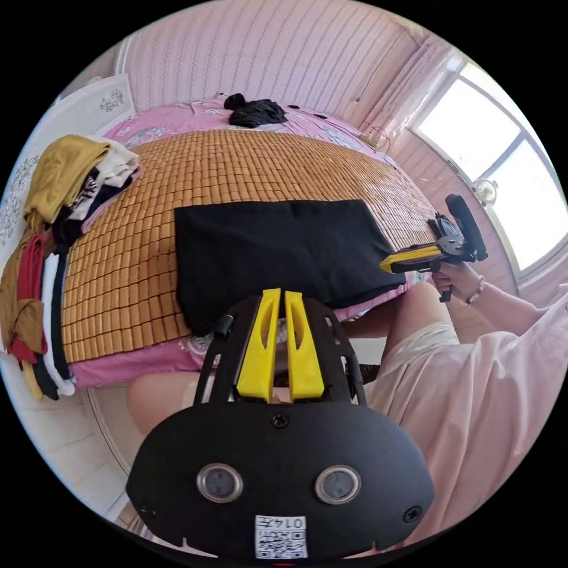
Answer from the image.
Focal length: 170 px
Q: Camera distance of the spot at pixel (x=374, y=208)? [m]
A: It's 0.518 metres away.
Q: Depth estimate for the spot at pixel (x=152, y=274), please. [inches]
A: The camera is 9.7 inches from the spot at pixel (x=152, y=274).
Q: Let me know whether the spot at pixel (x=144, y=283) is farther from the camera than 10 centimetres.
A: yes
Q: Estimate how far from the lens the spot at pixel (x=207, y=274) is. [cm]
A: Approximately 25.7 centimetres.
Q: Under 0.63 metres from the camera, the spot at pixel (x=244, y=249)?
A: yes
